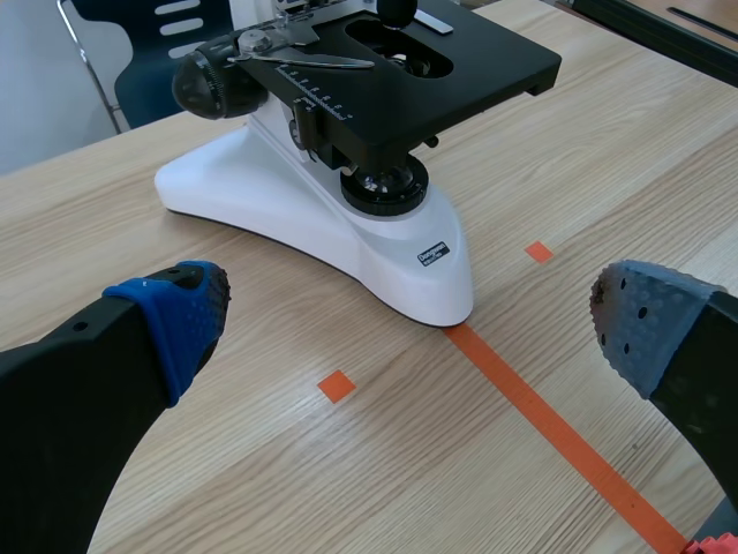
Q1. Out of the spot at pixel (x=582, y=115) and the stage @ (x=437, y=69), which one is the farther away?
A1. the spot at pixel (x=582, y=115)

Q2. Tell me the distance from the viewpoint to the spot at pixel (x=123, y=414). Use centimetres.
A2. 8.0 centimeters

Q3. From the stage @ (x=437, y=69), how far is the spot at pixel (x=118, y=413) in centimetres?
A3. 24.6 centimeters

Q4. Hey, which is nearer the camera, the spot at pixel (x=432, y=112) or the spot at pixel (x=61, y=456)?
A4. the spot at pixel (x=61, y=456)

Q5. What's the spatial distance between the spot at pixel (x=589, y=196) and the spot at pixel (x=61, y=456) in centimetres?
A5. 47.4 centimeters

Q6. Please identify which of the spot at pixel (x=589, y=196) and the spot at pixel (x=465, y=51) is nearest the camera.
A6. the spot at pixel (x=465, y=51)

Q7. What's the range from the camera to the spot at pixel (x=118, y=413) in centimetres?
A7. 7.8 centimeters

